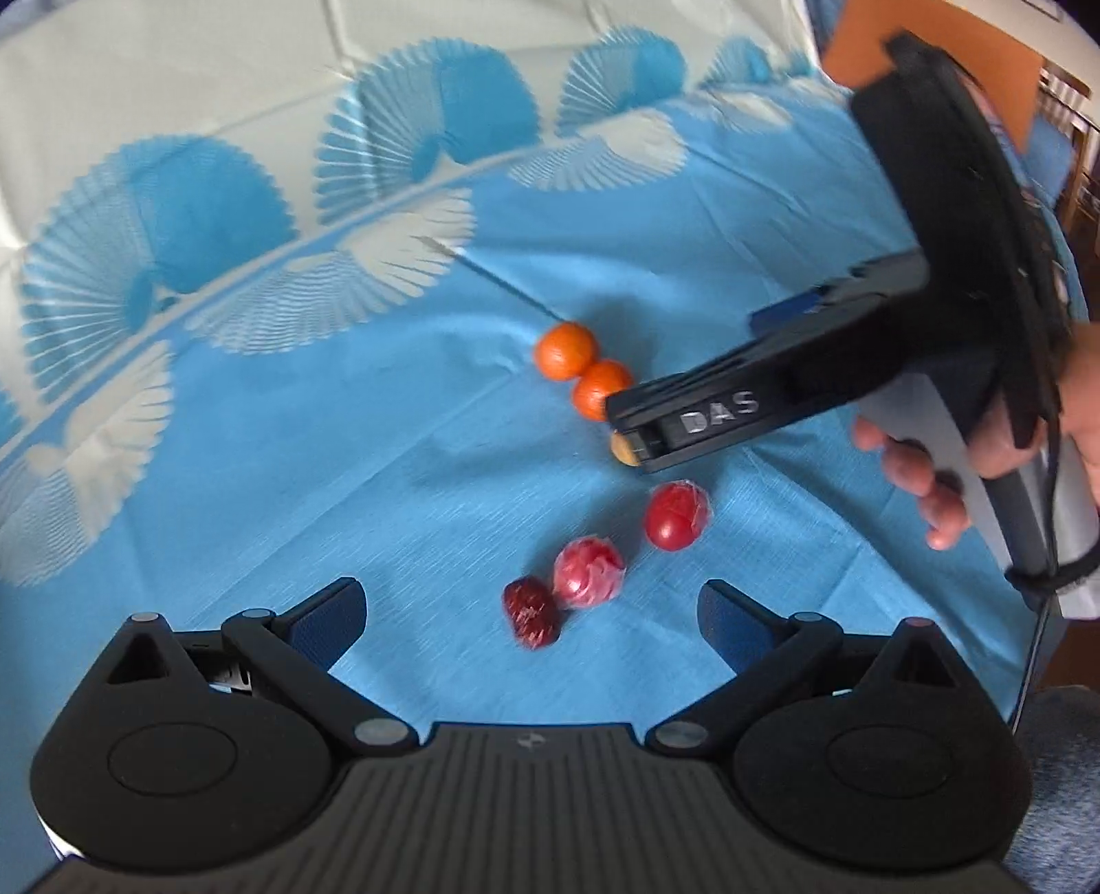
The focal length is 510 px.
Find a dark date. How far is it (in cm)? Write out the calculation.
Position in the image: (530, 613)
Edges: (521, 578), (547, 645)
Apparent size = √((547 − 521)² + (645 − 578)²) = 72 px
Actual size ≈ 3.1 cm
Depth = focal length × actual size / apparent size = 510 × 3.1 / 72 = 22.0 cm
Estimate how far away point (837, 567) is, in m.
0.215
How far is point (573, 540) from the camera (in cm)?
21.8
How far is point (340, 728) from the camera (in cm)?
6.0
